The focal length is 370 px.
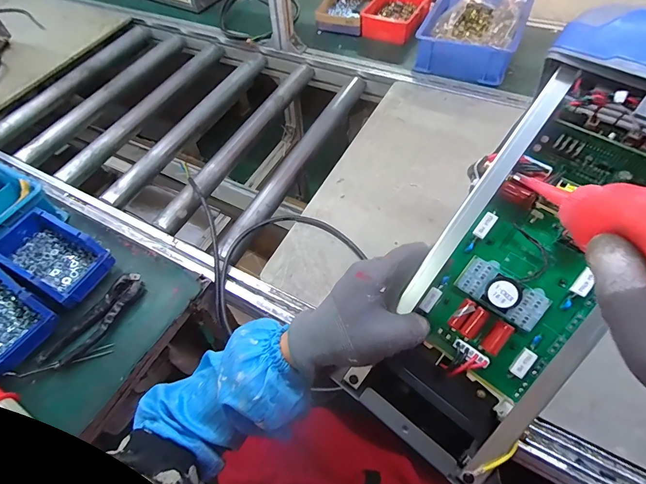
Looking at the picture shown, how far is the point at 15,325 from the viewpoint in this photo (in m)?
0.527

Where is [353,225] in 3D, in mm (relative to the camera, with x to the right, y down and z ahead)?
(52, -29, 656)

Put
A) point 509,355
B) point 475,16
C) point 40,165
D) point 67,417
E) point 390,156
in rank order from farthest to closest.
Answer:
point 475,16 → point 40,165 → point 390,156 → point 67,417 → point 509,355

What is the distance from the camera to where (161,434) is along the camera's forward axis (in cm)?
33.0

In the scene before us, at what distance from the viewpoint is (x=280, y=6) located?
91.9 centimetres

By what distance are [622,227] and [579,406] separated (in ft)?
1.379

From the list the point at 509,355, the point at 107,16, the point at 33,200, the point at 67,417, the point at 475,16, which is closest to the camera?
the point at 509,355

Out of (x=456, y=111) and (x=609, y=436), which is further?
(x=456, y=111)

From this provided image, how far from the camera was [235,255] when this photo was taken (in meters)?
0.659

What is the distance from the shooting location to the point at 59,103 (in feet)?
3.305

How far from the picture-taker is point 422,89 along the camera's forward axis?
0.877 m

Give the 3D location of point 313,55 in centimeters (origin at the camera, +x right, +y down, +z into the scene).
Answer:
(-3.0, -50.5, 100.3)

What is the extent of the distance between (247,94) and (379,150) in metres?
1.471

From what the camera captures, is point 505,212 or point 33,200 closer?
point 505,212

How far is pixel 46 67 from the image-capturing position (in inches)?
40.62

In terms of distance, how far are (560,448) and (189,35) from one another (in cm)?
138.4

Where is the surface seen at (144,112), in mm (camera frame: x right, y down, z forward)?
(-469, -340, 939)

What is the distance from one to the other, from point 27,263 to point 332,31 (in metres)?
0.930

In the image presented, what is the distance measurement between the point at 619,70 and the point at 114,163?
3.942ft

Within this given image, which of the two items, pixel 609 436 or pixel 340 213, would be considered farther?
pixel 340 213

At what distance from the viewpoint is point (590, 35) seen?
0.276 m

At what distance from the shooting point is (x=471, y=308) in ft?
1.027

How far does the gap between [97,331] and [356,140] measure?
0.593 metres
